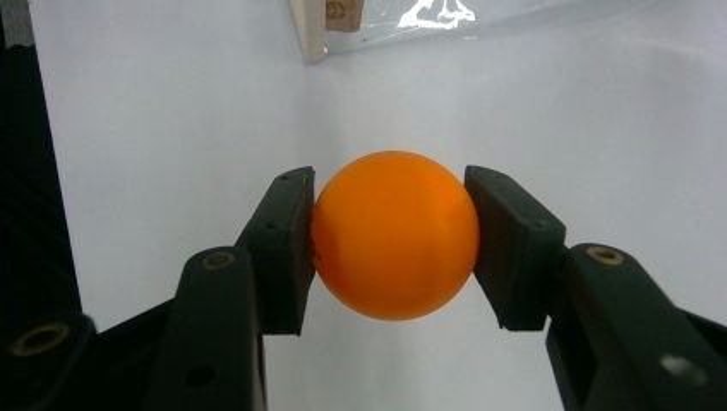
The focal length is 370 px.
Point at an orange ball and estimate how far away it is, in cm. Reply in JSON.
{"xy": [395, 228], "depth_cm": 8.6}
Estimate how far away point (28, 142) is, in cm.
32.7
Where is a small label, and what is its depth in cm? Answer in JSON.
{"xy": [336, 19], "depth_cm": 17.7}
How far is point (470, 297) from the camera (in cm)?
21.4
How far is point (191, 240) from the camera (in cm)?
22.1
